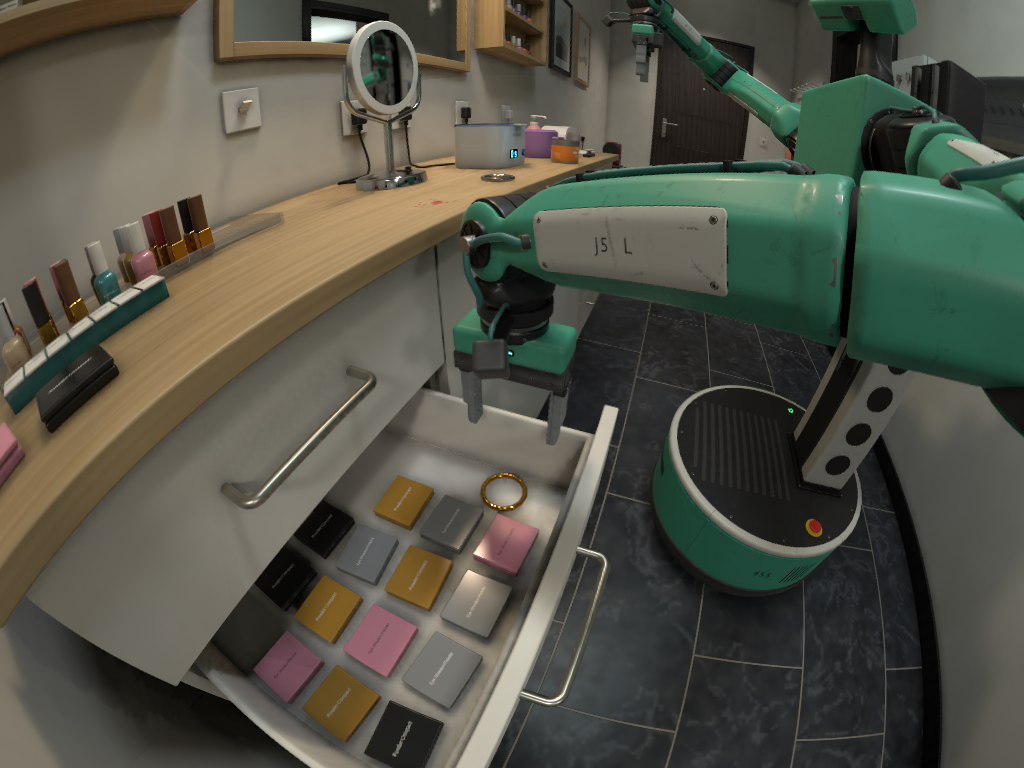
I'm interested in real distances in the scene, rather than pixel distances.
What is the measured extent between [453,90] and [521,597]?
1.345 m

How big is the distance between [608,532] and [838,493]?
0.615 m

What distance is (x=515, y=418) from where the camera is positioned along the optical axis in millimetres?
501

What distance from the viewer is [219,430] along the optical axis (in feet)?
0.723

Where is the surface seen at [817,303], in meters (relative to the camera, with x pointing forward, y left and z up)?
(0.116, -0.116, 0.031)

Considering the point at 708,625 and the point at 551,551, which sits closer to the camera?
the point at 551,551

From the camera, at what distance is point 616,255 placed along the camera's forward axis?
0.191 meters

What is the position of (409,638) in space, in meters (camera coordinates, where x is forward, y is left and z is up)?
(0.353, 0.111, -0.275)

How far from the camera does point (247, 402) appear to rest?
0.793 ft

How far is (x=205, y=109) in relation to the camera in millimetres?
390

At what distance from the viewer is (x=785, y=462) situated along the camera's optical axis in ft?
2.610

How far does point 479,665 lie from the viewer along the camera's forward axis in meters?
0.341

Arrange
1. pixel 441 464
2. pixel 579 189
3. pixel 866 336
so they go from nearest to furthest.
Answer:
pixel 866 336, pixel 579 189, pixel 441 464

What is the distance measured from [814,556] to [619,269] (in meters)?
0.840

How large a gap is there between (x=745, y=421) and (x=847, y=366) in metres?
0.337

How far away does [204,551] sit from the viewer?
0.212m

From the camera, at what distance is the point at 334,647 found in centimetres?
34.4

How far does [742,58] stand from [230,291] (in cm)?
434.9

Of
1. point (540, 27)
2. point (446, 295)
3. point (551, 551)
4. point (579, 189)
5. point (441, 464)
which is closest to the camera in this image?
point (579, 189)

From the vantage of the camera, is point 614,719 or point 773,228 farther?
point 614,719

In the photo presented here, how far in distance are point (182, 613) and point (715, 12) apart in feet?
15.326

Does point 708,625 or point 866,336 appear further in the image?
point 708,625

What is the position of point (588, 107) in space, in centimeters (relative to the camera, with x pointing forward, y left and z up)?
(254.4, -60.7, 219.4)
